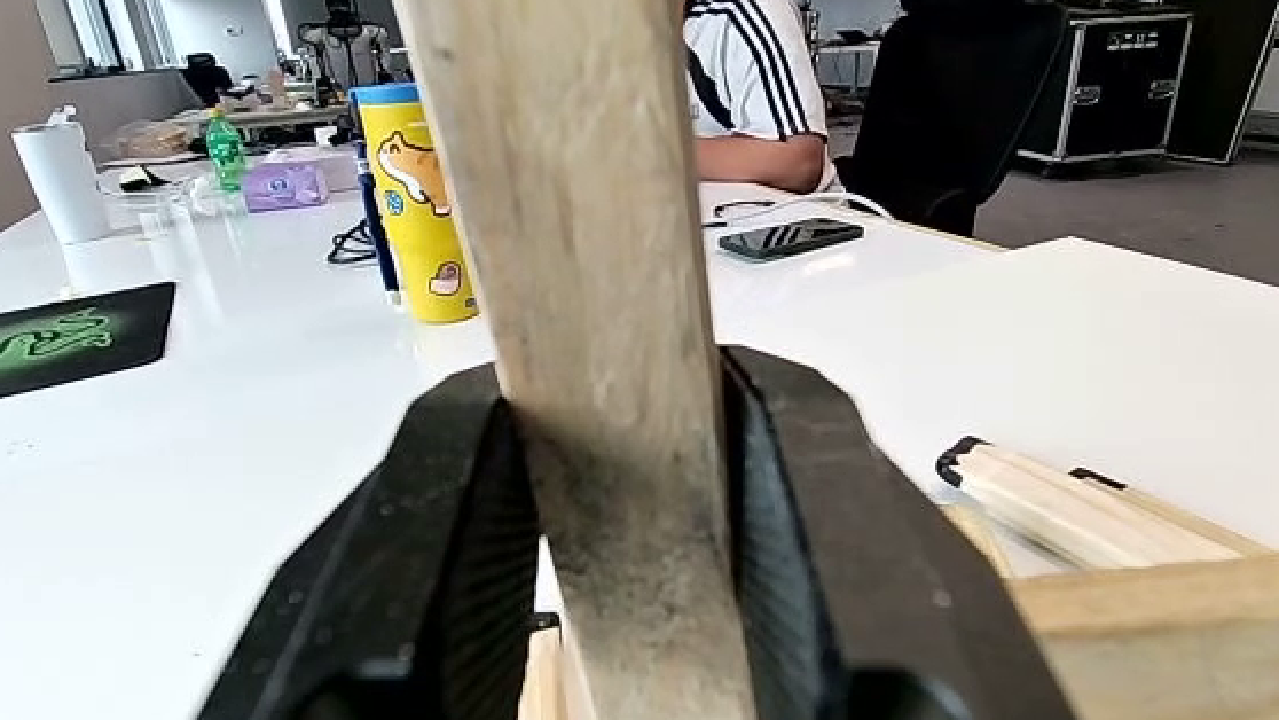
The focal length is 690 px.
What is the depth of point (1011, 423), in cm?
34.1
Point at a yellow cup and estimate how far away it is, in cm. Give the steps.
Pixel: (413, 198)
Edge pixels: (385, 86), (444, 322)
Span in pixels = sqrt((444 - 385)^2 + (322 - 86)^2) = 243 px
Physical span: about 15.9 cm
Depth = focal length * physical span / span in pixels = 690 * 15.9 / 243 = 45.1 cm
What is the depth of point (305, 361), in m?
0.45
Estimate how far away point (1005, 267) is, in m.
0.52
